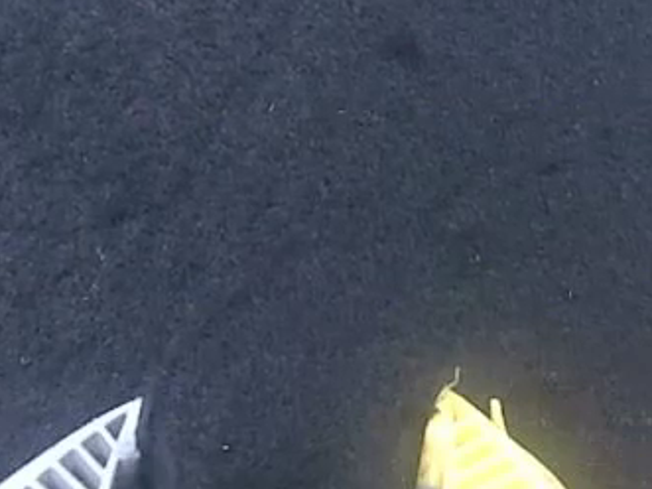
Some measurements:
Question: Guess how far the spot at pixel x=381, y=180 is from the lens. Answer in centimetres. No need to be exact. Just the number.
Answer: 23

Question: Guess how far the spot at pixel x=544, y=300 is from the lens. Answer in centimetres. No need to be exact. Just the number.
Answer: 23

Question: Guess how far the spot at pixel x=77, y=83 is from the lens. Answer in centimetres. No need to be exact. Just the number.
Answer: 22

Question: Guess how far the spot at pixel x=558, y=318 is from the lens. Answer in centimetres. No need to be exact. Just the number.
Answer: 23

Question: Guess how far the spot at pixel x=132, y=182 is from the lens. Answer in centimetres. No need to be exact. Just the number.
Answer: 21

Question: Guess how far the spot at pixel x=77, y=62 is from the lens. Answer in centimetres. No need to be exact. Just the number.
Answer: 22

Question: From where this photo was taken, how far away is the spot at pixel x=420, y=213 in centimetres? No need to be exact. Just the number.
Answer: 23

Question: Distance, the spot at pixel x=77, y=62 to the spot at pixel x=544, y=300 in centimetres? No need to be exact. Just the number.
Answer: 13

